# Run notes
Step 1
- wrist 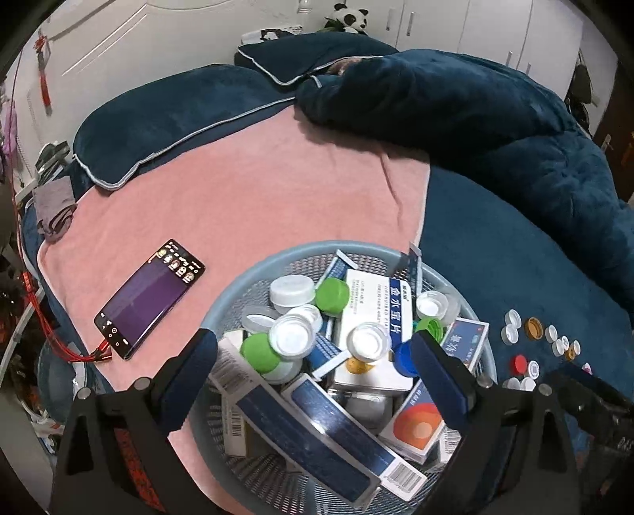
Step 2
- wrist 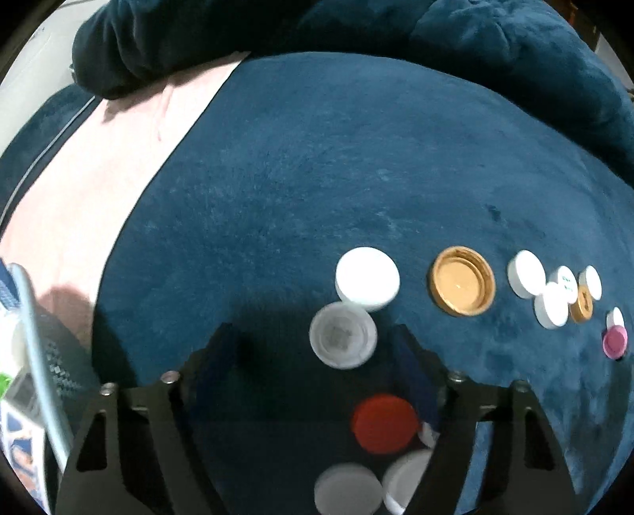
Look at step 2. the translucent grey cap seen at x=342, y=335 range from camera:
10 cm
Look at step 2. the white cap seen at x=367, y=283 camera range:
11 cm
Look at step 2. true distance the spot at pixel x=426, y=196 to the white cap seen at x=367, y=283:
8 cm
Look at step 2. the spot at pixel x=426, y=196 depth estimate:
15 cm
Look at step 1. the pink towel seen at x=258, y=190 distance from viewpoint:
37 cm
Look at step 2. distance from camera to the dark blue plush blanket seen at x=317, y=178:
16 cm
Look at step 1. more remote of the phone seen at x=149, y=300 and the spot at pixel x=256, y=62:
the spot at pixel x=256, y=62
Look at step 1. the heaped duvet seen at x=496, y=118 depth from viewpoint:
35 cm
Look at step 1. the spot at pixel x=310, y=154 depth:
47 cm
